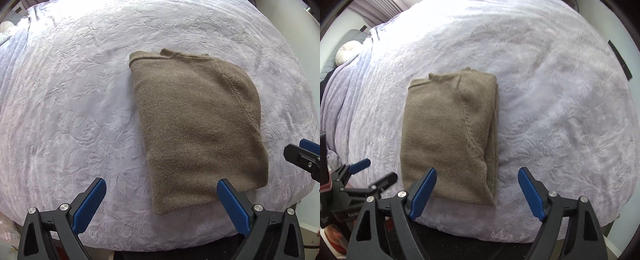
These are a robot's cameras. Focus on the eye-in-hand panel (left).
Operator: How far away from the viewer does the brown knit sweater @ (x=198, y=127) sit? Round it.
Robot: 15 centimeters
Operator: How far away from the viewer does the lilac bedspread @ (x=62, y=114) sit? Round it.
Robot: 19 centimeters
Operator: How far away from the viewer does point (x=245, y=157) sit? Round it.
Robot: 15 centimeters
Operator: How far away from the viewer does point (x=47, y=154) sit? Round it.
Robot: 18 centimeters
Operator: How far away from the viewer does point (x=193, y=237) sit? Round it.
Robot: 15 centimeters
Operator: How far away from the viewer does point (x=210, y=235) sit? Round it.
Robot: 15 centimeters
